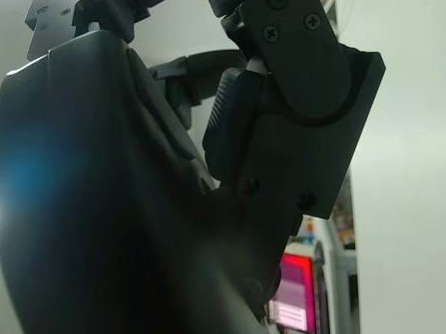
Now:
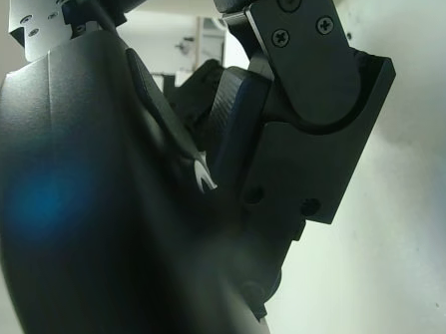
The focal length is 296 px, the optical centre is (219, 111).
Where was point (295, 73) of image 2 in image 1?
moved
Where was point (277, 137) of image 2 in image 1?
moved
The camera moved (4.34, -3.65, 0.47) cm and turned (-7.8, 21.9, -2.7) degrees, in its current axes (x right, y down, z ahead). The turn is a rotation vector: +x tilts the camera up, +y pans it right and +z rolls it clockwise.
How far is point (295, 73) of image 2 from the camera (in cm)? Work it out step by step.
Same point in image 1: it moved, so can't triangulate
Depth by eye ≈ 7.1 cm
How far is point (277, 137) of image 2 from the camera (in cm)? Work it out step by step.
Same point in image 1: it moved, so can't triangulate
Depth by eye ≈ 7.5 cm
